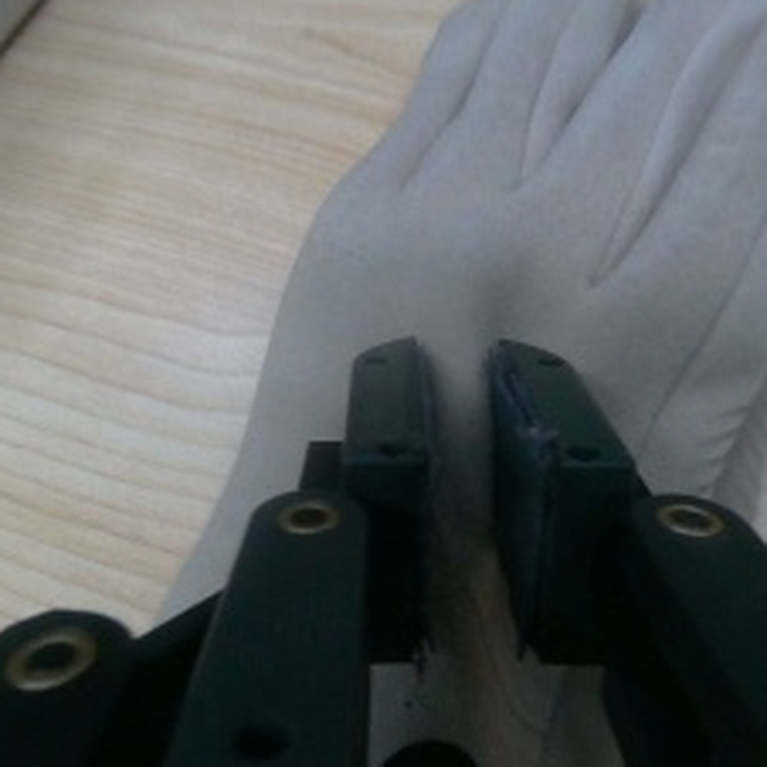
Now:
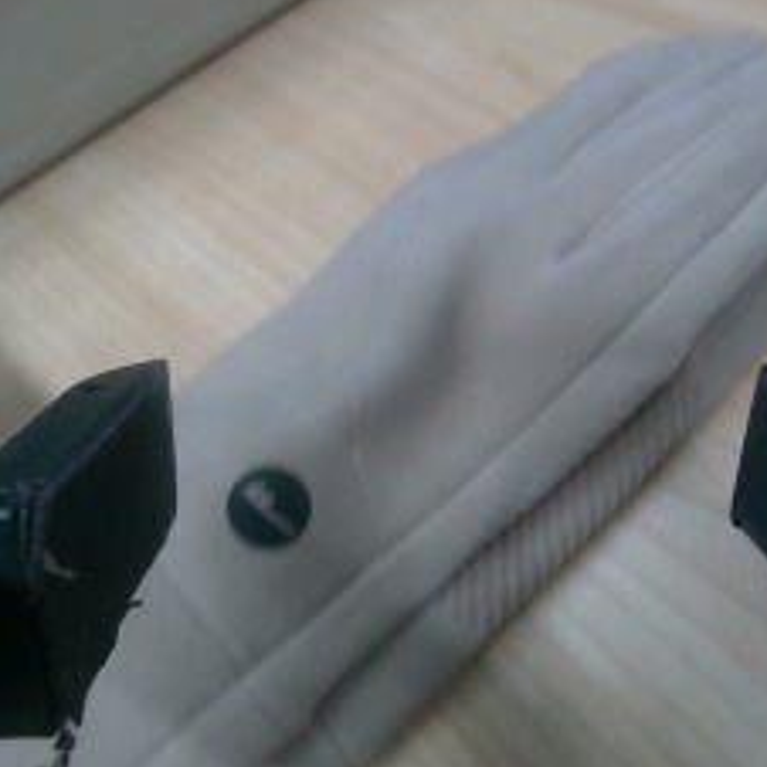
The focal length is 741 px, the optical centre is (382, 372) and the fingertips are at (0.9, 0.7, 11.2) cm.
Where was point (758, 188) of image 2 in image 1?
out of view
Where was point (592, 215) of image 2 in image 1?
[616, 217]
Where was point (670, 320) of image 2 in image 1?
[752, 324]
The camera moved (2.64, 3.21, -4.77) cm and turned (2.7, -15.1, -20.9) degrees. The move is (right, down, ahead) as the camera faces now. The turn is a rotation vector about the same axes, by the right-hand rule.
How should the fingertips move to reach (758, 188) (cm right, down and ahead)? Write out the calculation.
Match in image 1: out of view, so can't triangulate
Depth ≈ 14.1 cm
Right of the camera = (x - centre x) · depth / focal length = (758 - 382) · 14.1 / 741 = 7.2 cm
Down from the camera = (y - centre y) · depth / focal length = (188 - 372) · 14.1 / 741 = -3.5 cm
From the fingertips = (right, down, depth) - fingertips = (7.2, -3.5, 14.1) - (0.9, 0.7, 11.2) = (6.3, -4.2, 2.9) cm
Would closing now pinch that exact spot? no
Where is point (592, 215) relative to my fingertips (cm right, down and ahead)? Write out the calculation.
Match in image 1: (616, 217)
Lens distortion: small
Corrected for the turn = (616, 217) rotated by (-2.7, 15.1, 20.9) degrees = (891, 378)
Disparity in x = 891 - 592 = 299 px
Pixels from centre = 891 - 382 = 509 px
Depth = (focal length · move right - pixels from centre · move ahead) / disparity = (741 · 2.64 - 509 · (-4.77)) / 299 = (1956.24 - (-2427.93)) / 299 = 4384.17 / 299 = 14.7 cm
Right of the camera = (x - centre x) · depth / focal length = (592 - 382) · 14.7 / 741 = 4.2 cm
Down from the camera = (y - centre y) · depth / focal length = (215 - 372) · 14.7 / 741 = -3.1 cm
From the fingertips = (right, down, depth) - fingertips = (4.2, -3.1, 14.7) - (0.9, 0.7, 11.2) = (3.3, -3.8, 3.5) cm
Would closing now pinch that exact spot? no
